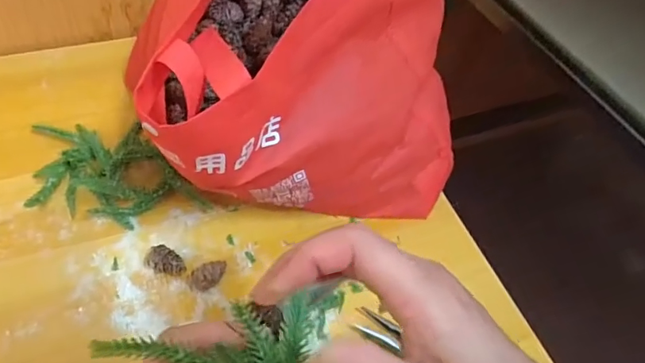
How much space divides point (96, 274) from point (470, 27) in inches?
25.82

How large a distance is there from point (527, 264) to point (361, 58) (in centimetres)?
56.0

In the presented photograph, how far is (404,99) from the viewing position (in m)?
0.452

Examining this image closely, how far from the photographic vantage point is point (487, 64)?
781 millimetres

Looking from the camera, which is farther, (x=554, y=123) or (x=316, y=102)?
(x=554, y=123)

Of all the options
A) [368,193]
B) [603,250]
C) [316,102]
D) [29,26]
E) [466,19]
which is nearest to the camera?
[316,102]

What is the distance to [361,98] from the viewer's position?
0.429 metres

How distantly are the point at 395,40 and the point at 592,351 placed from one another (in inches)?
23.04

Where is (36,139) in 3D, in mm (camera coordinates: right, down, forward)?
(-315, -47, 505)

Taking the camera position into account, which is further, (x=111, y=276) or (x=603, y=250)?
(x=603, y=250)

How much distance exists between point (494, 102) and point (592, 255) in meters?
0.260

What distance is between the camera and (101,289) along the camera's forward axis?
1.339ft

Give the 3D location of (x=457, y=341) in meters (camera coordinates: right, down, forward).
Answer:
(0.048, 0.058, 0.182)

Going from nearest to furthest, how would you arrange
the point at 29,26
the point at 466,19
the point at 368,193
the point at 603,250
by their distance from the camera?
the point at 368,193, the point at 29,26, the point at 603,250, the point at 466,19

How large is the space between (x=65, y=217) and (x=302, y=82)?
0.272 m

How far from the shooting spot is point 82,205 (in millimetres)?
461

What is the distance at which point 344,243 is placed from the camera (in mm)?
189

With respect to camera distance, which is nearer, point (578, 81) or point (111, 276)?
point (111, 276)

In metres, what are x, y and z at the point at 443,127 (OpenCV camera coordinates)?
(0.119, -0.054, 0.509)

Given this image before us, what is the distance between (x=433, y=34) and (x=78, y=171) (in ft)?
1.209

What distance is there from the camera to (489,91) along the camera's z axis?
798 mm

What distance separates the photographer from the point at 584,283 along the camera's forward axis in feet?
2.432

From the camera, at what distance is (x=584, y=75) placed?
2.092 feet
